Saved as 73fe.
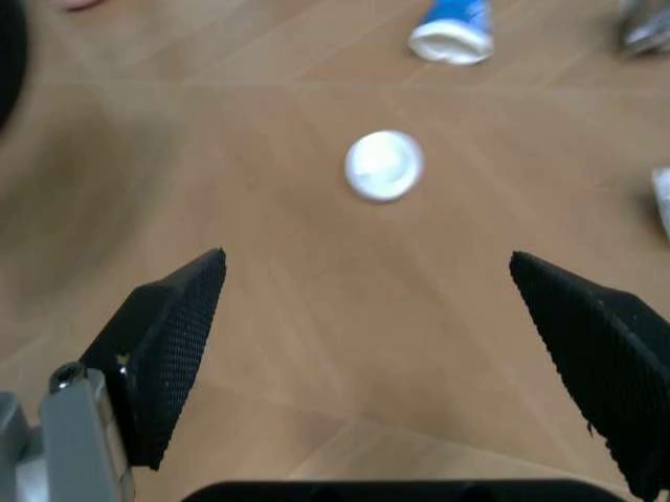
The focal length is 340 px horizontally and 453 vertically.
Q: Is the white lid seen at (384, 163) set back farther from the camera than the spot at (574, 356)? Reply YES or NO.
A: YES.
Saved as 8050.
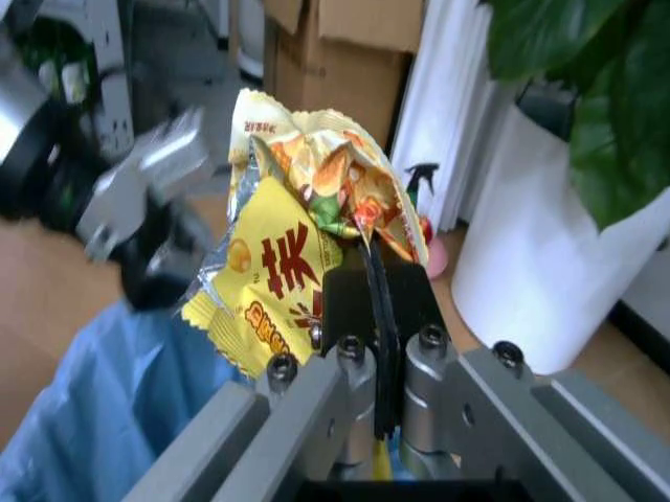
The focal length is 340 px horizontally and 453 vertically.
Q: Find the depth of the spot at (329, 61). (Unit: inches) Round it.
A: 40
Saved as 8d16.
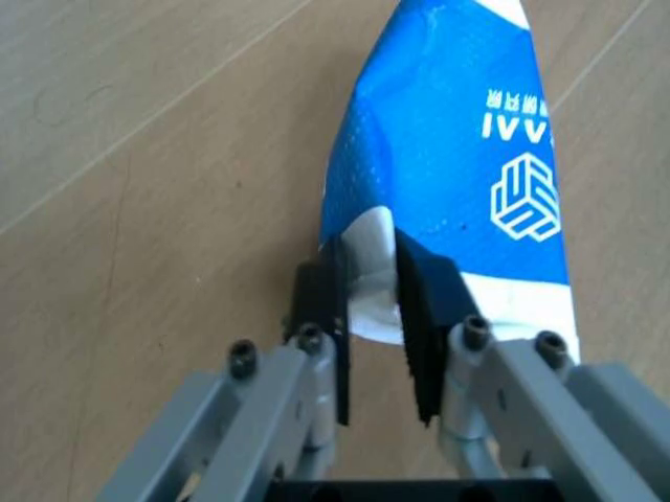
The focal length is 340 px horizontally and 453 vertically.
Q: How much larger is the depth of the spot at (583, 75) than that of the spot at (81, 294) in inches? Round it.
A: 2
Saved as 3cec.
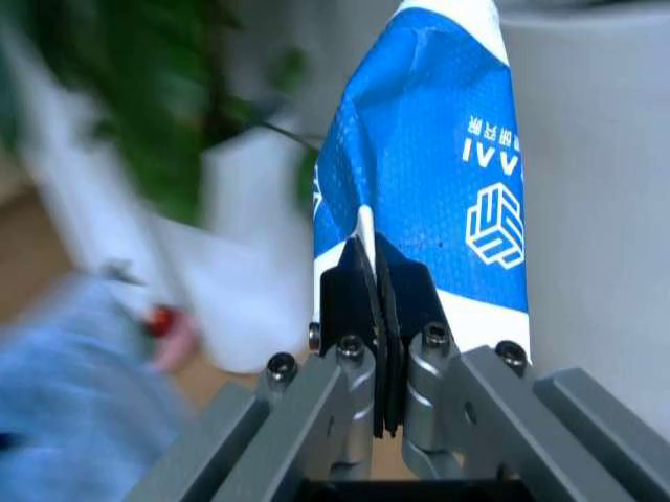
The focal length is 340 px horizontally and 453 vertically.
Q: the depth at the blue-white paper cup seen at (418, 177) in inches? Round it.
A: 5
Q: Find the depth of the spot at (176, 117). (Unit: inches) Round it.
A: 17
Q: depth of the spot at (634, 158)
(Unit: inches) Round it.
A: 11
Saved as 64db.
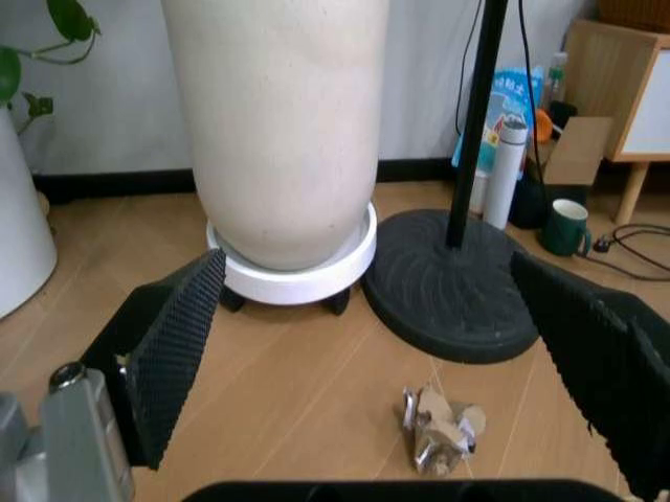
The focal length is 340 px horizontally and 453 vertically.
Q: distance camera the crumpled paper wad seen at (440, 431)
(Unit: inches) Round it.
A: 19
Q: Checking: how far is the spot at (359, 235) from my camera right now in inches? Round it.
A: 30
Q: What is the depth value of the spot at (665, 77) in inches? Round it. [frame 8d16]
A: 8
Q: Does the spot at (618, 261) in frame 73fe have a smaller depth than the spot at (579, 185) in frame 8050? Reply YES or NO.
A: YES.
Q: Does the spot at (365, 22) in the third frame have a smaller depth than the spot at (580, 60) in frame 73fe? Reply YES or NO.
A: YES.
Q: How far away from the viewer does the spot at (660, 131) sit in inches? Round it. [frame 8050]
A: 19
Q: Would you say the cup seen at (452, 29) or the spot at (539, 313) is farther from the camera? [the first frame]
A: cup seen at (452, 29)
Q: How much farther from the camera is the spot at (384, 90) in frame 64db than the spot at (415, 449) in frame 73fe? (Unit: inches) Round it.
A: 30
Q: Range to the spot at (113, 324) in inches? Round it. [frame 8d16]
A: 6
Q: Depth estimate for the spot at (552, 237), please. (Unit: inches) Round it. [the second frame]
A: 28
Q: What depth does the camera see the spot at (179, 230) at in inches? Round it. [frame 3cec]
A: 27
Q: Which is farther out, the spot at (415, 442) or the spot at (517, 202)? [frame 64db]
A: spot at (517, 202)
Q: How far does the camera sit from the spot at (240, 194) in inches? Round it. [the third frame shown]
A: 7
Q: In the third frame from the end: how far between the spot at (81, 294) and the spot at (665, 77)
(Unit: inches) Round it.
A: 14
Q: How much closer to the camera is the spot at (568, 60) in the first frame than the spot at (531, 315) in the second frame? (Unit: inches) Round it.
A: 10
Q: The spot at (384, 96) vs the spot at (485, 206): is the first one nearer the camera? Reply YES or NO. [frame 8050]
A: NO.
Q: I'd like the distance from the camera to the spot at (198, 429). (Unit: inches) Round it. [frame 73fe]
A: 14
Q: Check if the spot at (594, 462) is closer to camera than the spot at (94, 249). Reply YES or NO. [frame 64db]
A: YES.
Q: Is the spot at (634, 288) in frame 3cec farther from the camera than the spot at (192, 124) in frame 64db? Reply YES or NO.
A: NO.
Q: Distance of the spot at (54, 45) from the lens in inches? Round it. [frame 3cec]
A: 19
